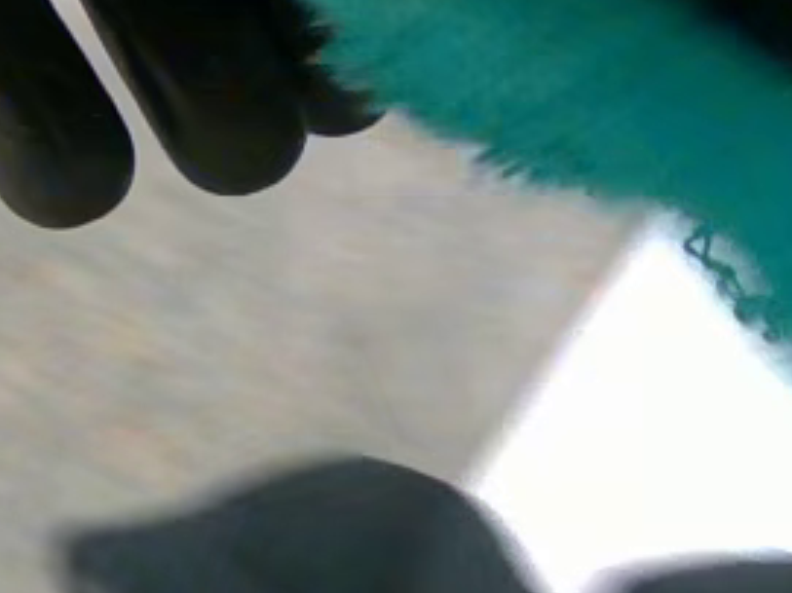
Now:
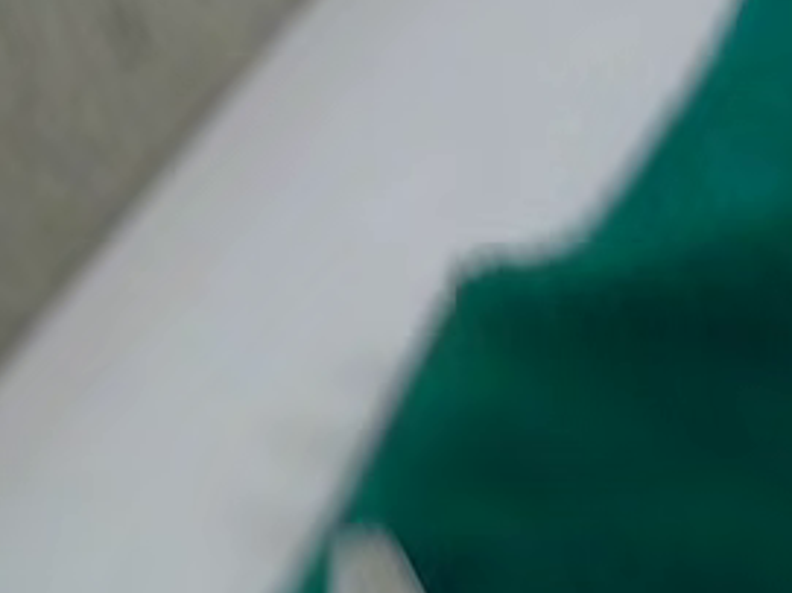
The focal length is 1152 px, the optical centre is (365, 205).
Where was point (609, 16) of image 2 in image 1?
out of view
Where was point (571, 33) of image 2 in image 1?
out of view
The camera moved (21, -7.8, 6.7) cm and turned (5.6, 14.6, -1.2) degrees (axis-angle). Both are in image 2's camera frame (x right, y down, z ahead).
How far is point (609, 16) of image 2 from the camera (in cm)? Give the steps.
Same point in image 1: out of view, so can't triangulate
Depth ≈ 38.5 cm
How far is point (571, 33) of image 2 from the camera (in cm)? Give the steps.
Same point in image 1: out of view, so can't triangulate
Depth ≈ 39.9 cm
